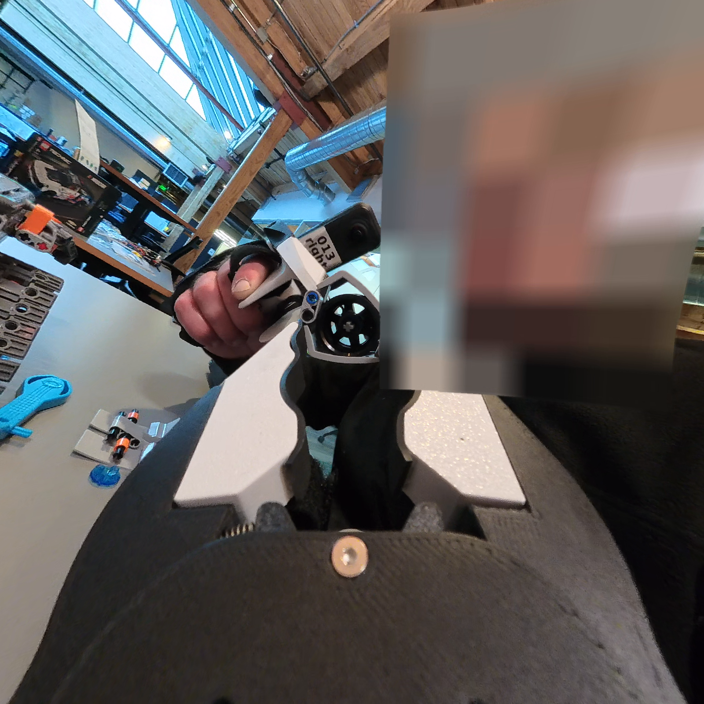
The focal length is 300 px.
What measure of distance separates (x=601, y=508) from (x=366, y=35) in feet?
11.826

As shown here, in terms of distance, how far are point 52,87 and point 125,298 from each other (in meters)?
7.099

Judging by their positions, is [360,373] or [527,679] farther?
[360,373]

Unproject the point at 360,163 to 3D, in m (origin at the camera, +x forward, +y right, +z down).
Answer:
(4.294, 0.131, -2.738)

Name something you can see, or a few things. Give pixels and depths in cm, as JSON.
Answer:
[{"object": "small wheel assembly", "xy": [348, 327], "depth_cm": 14.8}, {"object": "pale table", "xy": [95, 343], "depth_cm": 32.2}, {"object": "translucent blue disc", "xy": [103, 475], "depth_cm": 17.8}]

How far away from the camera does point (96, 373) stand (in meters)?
0.274

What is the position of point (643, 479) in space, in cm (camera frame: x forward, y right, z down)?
(20.7, 20.5, 9.0)

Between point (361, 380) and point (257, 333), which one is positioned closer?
point (257, 333)

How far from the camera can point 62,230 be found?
23.6 centimetres

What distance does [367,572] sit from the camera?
47 millimetres

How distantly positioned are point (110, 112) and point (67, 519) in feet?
24.168

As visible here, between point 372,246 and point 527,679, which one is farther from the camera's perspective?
point 372,246

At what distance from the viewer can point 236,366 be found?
1.000ft

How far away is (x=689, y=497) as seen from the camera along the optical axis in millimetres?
190

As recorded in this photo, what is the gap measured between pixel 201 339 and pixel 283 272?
103 mm

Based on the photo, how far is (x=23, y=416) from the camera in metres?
0.174

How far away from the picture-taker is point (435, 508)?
0.194 feet

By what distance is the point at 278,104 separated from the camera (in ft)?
11.748
